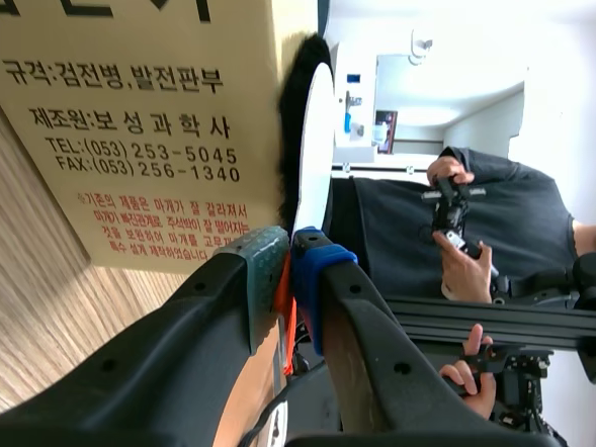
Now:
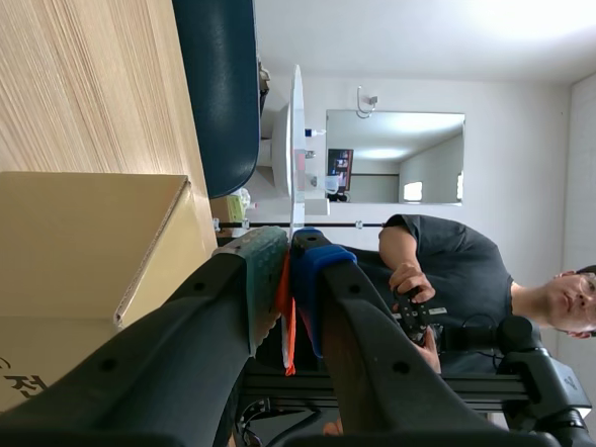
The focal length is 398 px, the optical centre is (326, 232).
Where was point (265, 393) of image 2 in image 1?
hidden
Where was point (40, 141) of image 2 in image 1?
out of view
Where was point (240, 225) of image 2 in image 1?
hidden
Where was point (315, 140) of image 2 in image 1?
[363, 86]
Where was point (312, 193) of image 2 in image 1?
[358, 142]
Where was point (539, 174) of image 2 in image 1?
out of view
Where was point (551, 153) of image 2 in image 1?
out of view
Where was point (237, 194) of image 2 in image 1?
hidden
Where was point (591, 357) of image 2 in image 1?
out of view
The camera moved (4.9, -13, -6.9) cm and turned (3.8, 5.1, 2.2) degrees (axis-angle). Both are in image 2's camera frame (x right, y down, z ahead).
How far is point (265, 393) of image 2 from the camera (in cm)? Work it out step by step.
Same point in image 1: hidden, so can't triangulate
Depth by eye ~ 85.0 cm
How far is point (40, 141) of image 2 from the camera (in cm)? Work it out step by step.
Same point in image 1: out of view, so can't triangulate
Depth by eye ~ 24.0 cm
